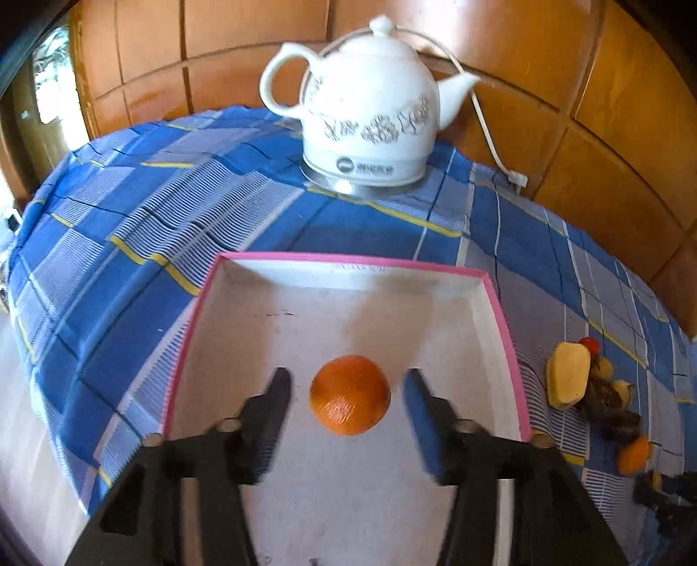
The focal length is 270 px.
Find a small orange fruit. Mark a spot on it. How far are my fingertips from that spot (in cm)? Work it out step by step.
Where the fingertips would meet: at (346, 373), depth ≈ 13.1 cm
Small orange fruit: at (350, 395), depth ≈ 10.5 cm
Ahead = object depth - fingertip depth = 10.5 - 13.1 = -2.6 cm
Right of the fingertips ≈ 0.2 cm
Down from the fingertips ≈ 0.3 cm
Distance = √(ahead² + right² + down²) = √((-2.6)² + 0.2² + 0.3²) = 2.6 cm
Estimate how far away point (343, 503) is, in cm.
11.0
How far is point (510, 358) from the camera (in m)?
0.136
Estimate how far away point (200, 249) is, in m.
0.193
